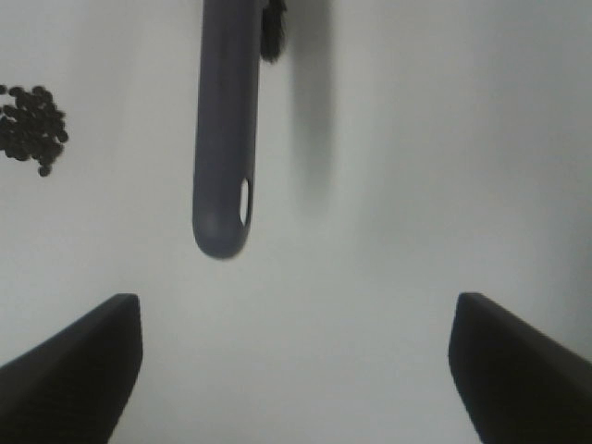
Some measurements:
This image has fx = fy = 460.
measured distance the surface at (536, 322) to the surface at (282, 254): 19.2 cm
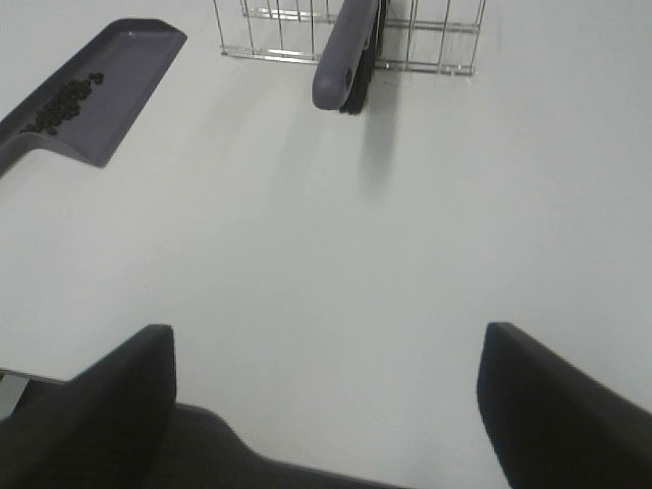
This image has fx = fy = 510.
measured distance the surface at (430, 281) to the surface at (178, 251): 22.7 cm
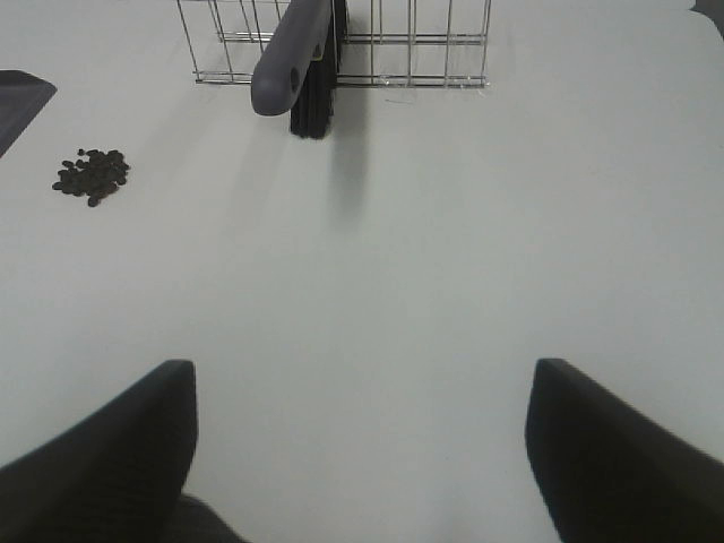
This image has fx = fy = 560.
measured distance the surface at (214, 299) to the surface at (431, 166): 21.8 cm
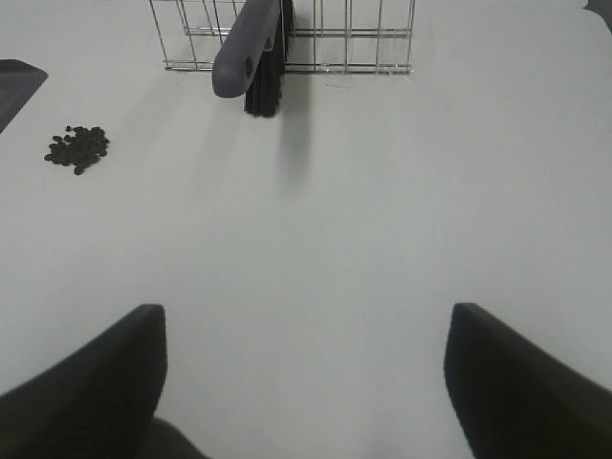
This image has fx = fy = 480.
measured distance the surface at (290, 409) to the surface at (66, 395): 28.4 cm
